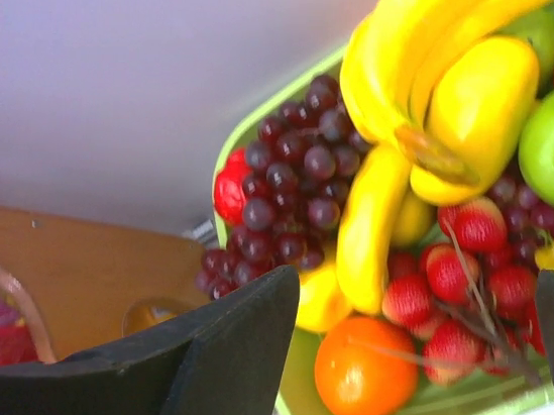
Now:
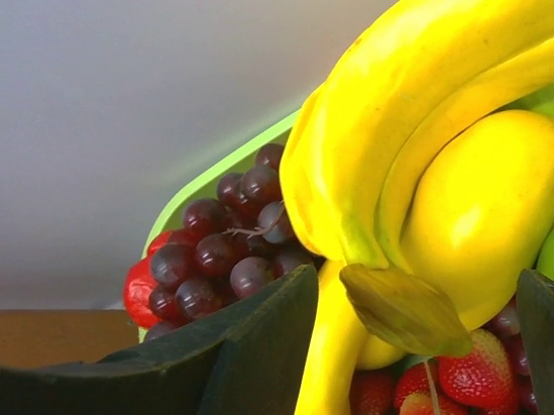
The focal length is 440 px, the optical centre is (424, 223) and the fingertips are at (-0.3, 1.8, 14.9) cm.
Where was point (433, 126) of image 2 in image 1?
[444, 46]
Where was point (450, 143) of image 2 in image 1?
[455, 60]
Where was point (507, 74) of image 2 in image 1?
[491, 7]
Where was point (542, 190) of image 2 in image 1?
[520, 86]
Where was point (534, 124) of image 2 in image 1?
[511, 44]
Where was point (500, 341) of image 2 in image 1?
[497, 207]
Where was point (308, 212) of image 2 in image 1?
[362, 104]
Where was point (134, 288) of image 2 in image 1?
[222, 186]
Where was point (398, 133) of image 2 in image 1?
[421, 48]
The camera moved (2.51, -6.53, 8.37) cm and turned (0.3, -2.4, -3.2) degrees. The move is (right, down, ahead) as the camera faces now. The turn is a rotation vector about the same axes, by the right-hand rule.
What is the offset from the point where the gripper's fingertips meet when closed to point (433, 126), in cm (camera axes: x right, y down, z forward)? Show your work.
Match in image 1: (444, 46)
Lens distortion: small
Corrected for the turn = (444, 46) rotated by (-0.3, 2.4, 3.2) degrees = (472, 50)
Disparity in y = 50 − 126 = -76 px
Pixels from centre = 50 − 223 = -173 px
Depth = (focal length × move down − pixels from centre × move ahead) ÷ disparity = (440 × (-6.53) − (-173) × 8.37) ÷ (-76) = (-2873.2 − (-1448.01)) ÷ (-76) = -1425.19 ÷ (-76) = 18.8 cm
Right of the camera = (x − centre x) × depth ÷ focal length = (433 − 424) × 18.8 ÷ 440 = 0.4 cm
Down from the camera = (y − centre y) × depth ÷ focal length = (126 − 223) × 18.8 ÷ 440 = -4.1 cm
From the fingertips = (right, down, depth) − fingertips = (0.4, -4.1, 18.8) − (-0.3, 1.8, 14.9) = (0.7, -5.9, 3.9) cm
Is that point where the fingertips would close? no
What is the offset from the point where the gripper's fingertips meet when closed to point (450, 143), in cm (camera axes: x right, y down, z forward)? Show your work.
Match in image 1: (455, 60)
Lens distortion: small
Corrected for the turn = (455, 60) rotated by (-0.3, 2.4, 3.2) degrees = (483, 64)
Disparity in y = 64 − 143 = -79 px
Pixels from centre = 64 − 223 = -159 px
Depth = (focal length × move down − pixels from centre × move ahead) ÷ disparity = (440 × (-6.53) − (-159) × 8.37) ÷ (-79) = (-2873.2 − (-1330.83)) ÷ (-79) = -1542.37 ÷ (-79) = 19.5 cm
Right of the camera = (x − centre x) × depth ÷ focal length = (450 − 424) × 19.5 ÷ 440 = 1.2 cm
Down from the camera = (y − centre y) × depth ÷ focal length = (143 − 223) × 19.5 ÷ 440 = -3.5 cm
From the fingertips = (right, down, depth) − fingertips = (1.2, -3.5, 19.5) − (-0.3, 1.8, 14.9) = (1.5, -5.3, 4.6) cm
Is that point where the fingertips would close? no
